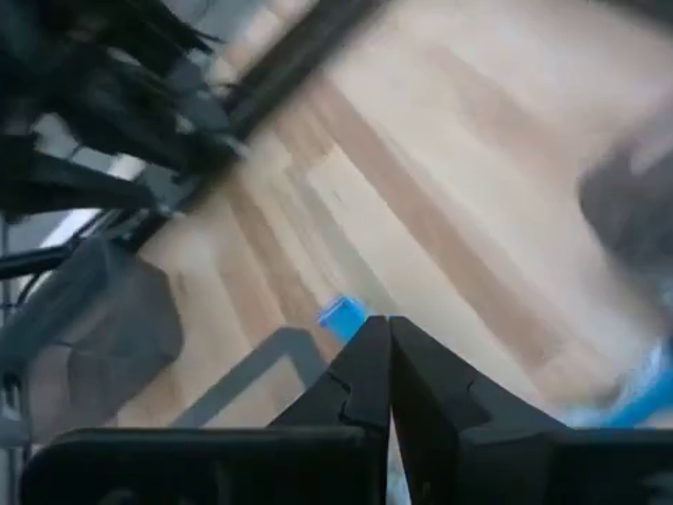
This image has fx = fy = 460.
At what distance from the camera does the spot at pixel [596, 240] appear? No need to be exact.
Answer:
0.29 meters
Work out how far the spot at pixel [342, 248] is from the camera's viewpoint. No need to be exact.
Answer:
0.39 meters
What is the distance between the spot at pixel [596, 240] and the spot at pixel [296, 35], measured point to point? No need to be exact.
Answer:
0.38 meters
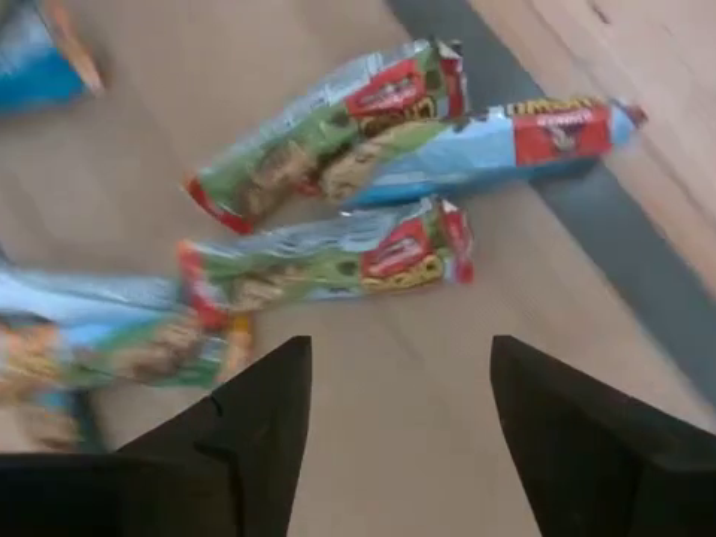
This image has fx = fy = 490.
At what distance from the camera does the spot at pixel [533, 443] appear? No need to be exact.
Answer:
0.09 meters
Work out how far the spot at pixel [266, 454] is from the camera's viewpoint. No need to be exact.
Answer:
0.07 meters
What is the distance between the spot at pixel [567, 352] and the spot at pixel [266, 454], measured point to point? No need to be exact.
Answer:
0.16 meters
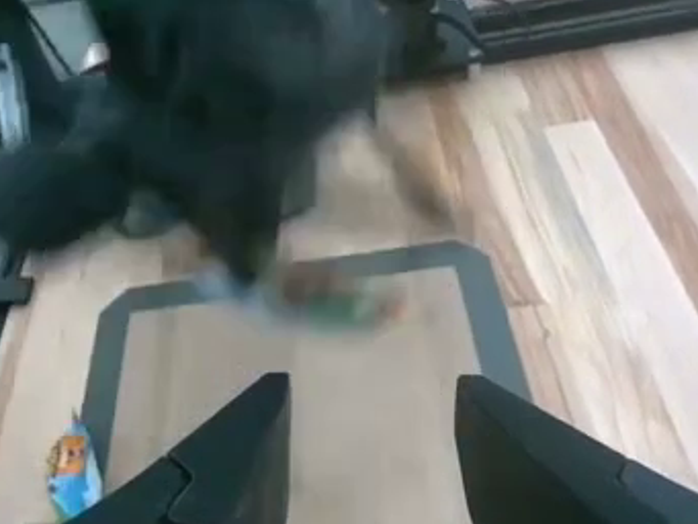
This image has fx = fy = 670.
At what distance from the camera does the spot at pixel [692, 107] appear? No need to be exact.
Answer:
0.58 meters
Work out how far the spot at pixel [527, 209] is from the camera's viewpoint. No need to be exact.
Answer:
0.52 meters
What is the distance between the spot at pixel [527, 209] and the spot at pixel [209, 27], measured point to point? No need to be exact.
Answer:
0.36 meters
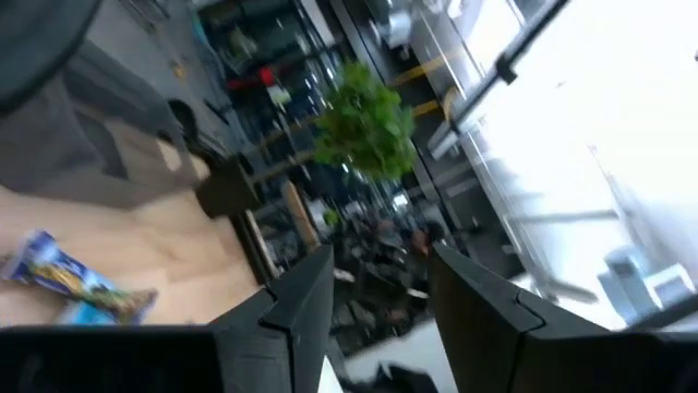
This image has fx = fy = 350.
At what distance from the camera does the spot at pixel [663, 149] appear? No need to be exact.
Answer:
2.32 meters
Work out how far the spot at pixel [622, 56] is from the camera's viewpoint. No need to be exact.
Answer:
2.28 meters
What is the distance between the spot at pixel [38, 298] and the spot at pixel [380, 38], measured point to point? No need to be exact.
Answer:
4.44 meters
